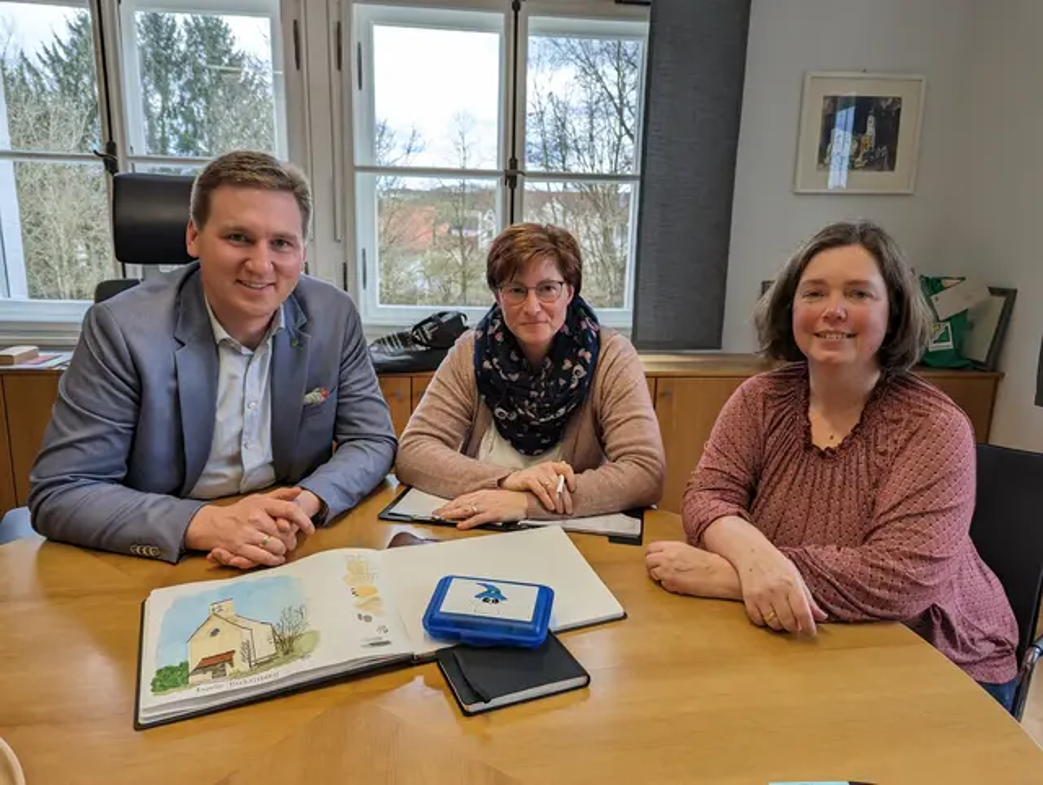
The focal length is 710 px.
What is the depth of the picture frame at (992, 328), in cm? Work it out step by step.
Edges: (997, 287), (974, 368)
True size ≈ 32.7 cm
Size in pixels = √((997 − 974)² + (368 − 287)²) = 84 px
Distance from the camera = focal length × true size ÷ size in pixels = 710 × 32.7 ÷ 84 = 276.4 cm
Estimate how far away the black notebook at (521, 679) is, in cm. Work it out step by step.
Edges: (448, 685), (572, 654)
True size ≈ 14.5 cm
Size in pixels = √((572 − 448)² + (685 − 654)²) = 128 px
Distance from the camera = focal length × true size ÷ size in pixels = 710 × 14.5 ÷ 128 = 80.4 cm
